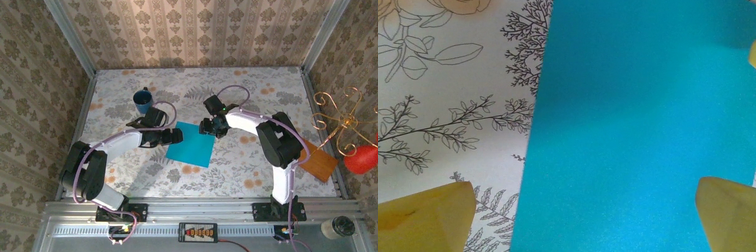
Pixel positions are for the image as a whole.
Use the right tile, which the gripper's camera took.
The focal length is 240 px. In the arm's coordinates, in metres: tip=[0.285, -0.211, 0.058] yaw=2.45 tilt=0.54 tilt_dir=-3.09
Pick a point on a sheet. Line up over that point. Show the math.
Sheet: pixel (647, 114)
Going straight down, the gripper lands at: (552, 159)
Error right in the picture ~ 0.061 m
Error up in the picture ~ 0.021 m
Picture right, in the arm's axes = (cos(yaw), sin(yaw)) = (cos(2.45), sin(2.45)) = (-0.770, 0.638)
Picture up, in the arm's axes = (-sin(yaw), cos(yaw)) = (-0.638, -0.770)
Move = error right * picture right + error up * picture up = 0.061 * (-0.770, 0.638) + 0.021 * (-0.638, -0.770) = (-0.060, 0.023) m
New position = tip + move = (0.285, -0.211) + (-0.060, 0.023) = (0.225, -0.188) m
Distance to move = sqrt((-0.060)**2 + 0.023**2) = 0.064 m
Lined up before the move (within 0.02 m)? 0.064 >= 0.02, so no
